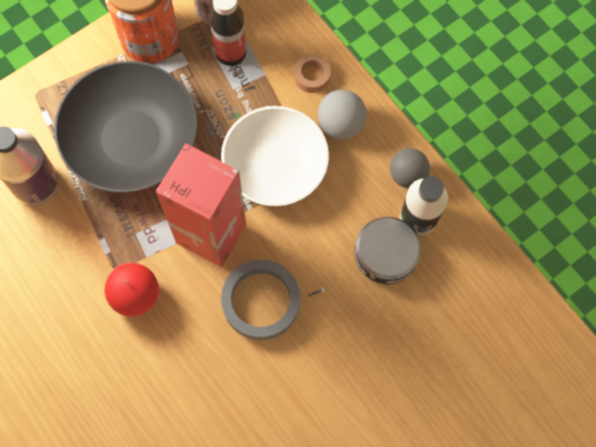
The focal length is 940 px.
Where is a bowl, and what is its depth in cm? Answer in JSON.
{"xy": [277, 155], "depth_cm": 128.3}
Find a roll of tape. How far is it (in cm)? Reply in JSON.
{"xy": [253, 270], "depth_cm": 121.6}
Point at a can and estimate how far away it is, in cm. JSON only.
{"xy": [387, 250], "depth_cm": 121.2}
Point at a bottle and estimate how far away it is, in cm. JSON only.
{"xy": [26, 168], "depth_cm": 115.5}
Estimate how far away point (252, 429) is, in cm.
117.4
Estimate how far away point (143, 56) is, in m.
1.302
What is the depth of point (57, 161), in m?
1.281
